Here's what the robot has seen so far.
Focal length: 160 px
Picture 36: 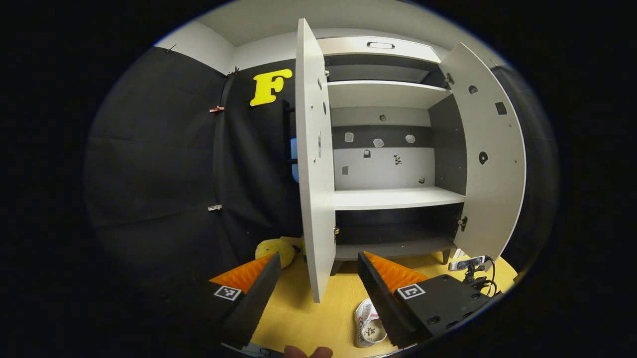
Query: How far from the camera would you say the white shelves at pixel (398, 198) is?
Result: 0.48 meters
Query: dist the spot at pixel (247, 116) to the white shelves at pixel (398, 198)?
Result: 0.99 meters
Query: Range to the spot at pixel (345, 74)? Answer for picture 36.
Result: 0.58 meters
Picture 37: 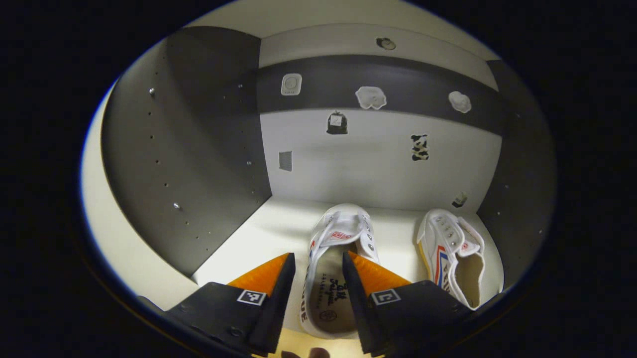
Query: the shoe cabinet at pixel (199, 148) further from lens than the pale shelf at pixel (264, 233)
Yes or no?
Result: no
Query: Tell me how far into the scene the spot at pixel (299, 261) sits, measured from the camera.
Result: 0.20 meters
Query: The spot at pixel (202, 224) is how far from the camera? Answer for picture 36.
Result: 0.73 meters
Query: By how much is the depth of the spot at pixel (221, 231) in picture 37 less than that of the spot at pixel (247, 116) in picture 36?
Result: 0.68 meters
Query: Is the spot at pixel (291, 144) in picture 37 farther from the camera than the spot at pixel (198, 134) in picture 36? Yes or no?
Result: no
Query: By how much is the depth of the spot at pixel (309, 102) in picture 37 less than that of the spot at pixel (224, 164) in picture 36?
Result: 0.63 meters
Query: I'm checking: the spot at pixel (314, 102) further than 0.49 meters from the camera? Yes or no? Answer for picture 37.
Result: no
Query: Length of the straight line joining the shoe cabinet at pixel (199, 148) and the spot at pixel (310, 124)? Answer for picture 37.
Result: 0.17 meters
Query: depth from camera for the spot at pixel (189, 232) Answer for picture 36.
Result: 0.62 meters
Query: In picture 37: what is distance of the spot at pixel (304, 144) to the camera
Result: 0.26 meters
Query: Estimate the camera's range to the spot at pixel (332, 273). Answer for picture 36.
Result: 0.49 meters
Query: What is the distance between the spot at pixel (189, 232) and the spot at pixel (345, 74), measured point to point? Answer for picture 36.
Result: 1.23 meters
